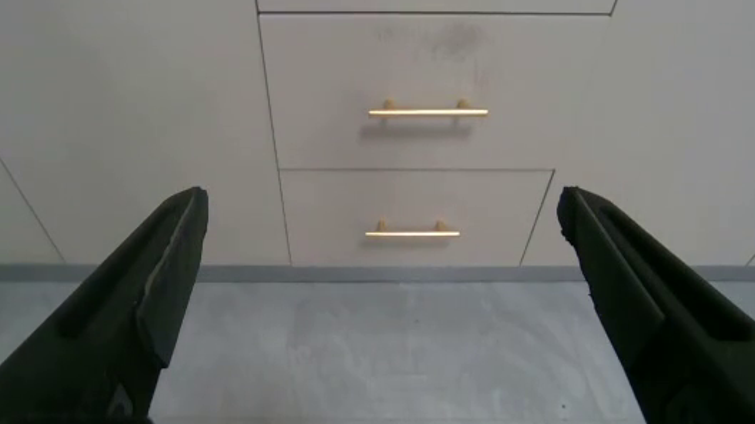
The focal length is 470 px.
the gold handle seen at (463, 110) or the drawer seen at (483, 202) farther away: drawer
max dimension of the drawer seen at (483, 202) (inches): 16.3
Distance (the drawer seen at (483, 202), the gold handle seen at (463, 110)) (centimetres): 19.6
